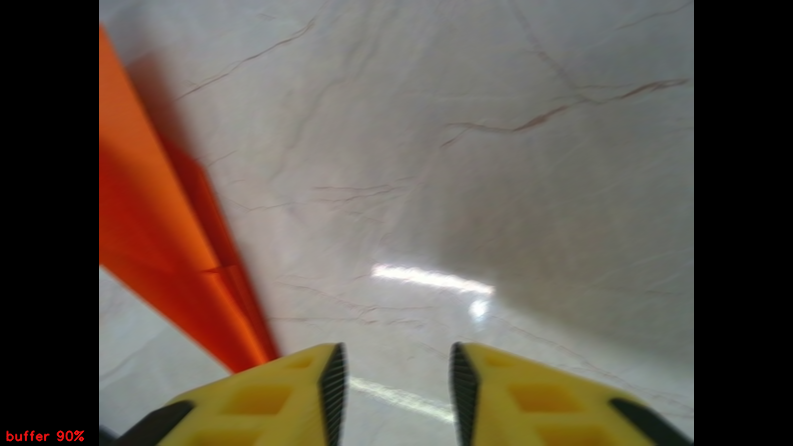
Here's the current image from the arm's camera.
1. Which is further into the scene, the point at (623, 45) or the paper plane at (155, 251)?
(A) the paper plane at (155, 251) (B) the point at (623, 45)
A
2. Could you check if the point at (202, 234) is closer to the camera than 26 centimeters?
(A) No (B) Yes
B
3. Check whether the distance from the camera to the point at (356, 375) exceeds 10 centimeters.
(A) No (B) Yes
B
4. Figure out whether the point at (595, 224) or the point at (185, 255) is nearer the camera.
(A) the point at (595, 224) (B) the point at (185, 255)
A
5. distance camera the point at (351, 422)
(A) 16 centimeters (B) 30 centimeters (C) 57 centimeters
A
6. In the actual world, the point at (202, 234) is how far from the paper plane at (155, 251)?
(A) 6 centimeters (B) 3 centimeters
B
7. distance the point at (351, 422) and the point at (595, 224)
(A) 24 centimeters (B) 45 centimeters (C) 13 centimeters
C
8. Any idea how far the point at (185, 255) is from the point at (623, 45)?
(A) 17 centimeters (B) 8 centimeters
A
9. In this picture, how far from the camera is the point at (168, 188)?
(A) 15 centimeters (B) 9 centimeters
A
